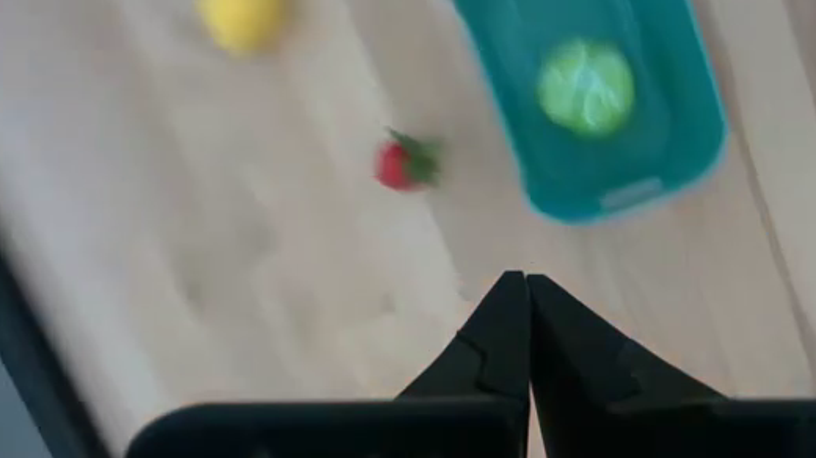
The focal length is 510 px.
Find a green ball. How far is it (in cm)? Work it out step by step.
Position in the image: (586, 76)
Edges: (539, 80), (634, 97)
Apparent size = sqrt((634 - 539)^2 + (97 - 80)^2) = 97 px
True size ≈ 5.1 cm
Depth = focal length * true size / apparent size = 510 * 5.1 / 97 = 26.8 cm
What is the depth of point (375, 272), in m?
0.331
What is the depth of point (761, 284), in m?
0.307
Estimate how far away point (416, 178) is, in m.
0.299
